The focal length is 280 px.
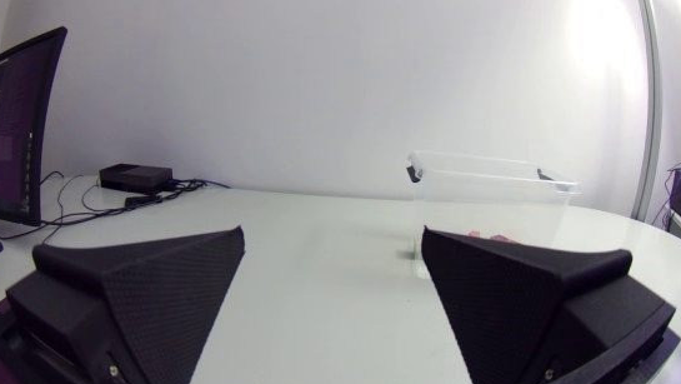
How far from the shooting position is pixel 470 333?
0.228 ft

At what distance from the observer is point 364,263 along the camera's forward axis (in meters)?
0.470

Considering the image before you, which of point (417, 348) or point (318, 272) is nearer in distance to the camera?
point (417, 348)

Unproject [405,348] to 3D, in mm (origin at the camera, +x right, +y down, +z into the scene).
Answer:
(74, 180, 284)

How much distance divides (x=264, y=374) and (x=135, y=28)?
3.439ft

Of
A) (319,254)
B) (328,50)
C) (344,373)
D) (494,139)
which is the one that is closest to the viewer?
(344,373)

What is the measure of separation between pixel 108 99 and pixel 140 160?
0.914 ft

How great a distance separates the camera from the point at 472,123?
754mm

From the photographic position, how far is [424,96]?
2.410ft

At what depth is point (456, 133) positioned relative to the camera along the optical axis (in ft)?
2.508

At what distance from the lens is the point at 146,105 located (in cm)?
74.3

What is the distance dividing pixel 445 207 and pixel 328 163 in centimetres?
47.0

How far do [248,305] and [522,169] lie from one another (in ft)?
1.804

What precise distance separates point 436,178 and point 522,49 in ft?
2.281

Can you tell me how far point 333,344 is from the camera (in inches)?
11.40

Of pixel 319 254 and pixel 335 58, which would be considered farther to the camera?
pixel 335 58

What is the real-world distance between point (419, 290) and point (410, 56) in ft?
1.984

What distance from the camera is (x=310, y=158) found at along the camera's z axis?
792 mm

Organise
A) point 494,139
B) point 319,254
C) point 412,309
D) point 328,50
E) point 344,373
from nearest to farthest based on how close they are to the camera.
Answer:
point 344,373
point 412,309
point 319,254
point 328,50
point 494,139

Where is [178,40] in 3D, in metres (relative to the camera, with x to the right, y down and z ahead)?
(-0.505, -0.457, 0.680)

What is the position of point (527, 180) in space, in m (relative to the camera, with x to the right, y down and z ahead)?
(0.262, -0.009, 0.335)

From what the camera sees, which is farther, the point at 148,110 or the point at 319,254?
the point at 148,110

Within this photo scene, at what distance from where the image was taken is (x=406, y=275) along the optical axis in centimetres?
43.6
